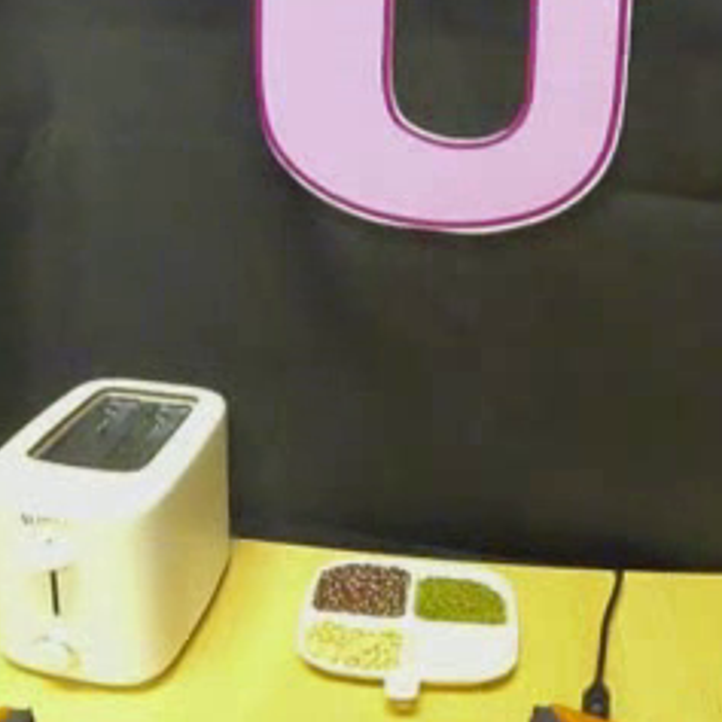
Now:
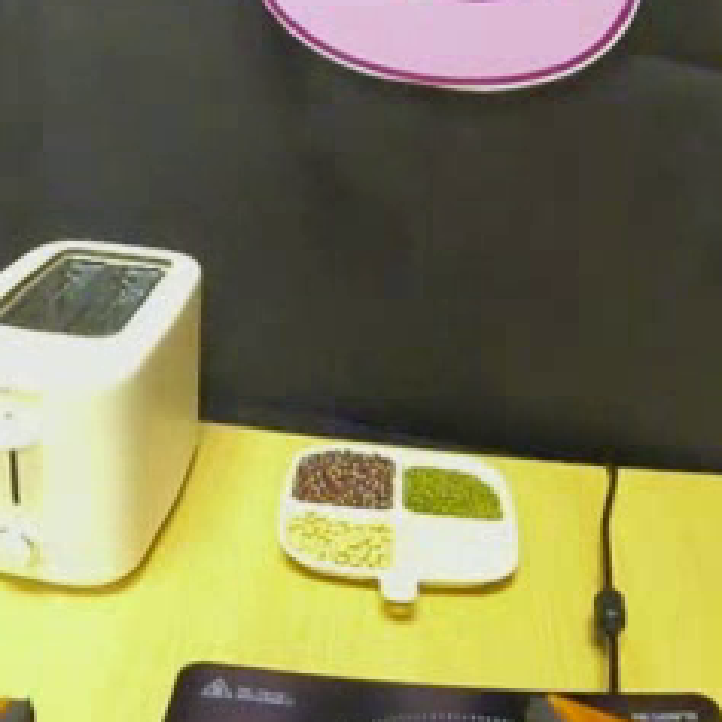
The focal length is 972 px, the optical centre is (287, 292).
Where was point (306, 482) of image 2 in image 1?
[325, 593]
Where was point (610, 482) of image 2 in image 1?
[614, 585]
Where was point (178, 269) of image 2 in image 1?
[204, 405]
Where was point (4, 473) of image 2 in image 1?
[45, 590]
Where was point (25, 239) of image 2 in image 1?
[67, 378]
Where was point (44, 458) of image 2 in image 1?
[80, 577]
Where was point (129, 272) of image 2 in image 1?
[161, 408]
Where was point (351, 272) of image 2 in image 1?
[367, 398]
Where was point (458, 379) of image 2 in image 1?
[470, 495]
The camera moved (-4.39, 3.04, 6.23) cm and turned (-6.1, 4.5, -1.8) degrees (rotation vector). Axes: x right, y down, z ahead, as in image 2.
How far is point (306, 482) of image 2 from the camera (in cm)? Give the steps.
Match in image 1: (325, 593)
Lens distortion: too large to triangulate
Depth: about 65.8 cm
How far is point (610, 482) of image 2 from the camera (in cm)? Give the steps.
Match in image 1: (614, 585)
Lens distortion: too large to triangulate
Depth: about 68.0 cm
